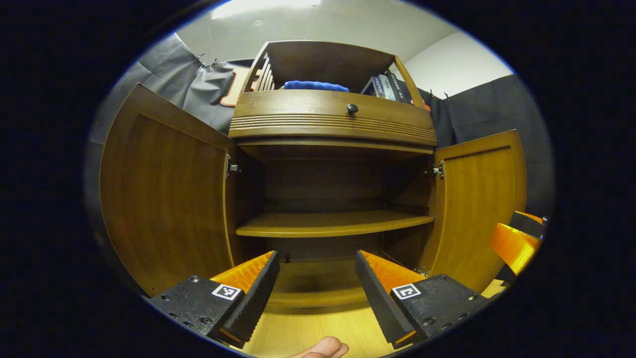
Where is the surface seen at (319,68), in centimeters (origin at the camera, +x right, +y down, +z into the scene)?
(1.2, -60.4, 56.4)

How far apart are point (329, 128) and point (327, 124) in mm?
12

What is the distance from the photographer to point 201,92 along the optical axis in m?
0.509

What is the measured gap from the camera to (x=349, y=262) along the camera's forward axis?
2.136 feet

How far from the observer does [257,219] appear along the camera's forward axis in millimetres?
454

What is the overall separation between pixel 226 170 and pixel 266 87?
50.1cm

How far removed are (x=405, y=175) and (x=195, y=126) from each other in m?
0.617

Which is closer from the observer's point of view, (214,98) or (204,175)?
(204,175)

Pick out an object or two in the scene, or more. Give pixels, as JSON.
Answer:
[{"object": "shoe cabinet", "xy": [328, 219]}]

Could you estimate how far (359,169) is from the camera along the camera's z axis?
0.667 metres

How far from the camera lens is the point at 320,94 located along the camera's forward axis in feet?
1.072

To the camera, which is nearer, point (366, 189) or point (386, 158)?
point (386, 158)

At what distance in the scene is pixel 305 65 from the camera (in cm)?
53.9

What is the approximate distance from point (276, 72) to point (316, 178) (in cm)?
62.2

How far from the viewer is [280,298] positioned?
37.7cm

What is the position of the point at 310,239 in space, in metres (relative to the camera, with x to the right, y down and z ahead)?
(-0.029, 0.293, 0.674)

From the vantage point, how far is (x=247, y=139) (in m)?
0.307

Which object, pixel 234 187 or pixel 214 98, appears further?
pixel 214 98
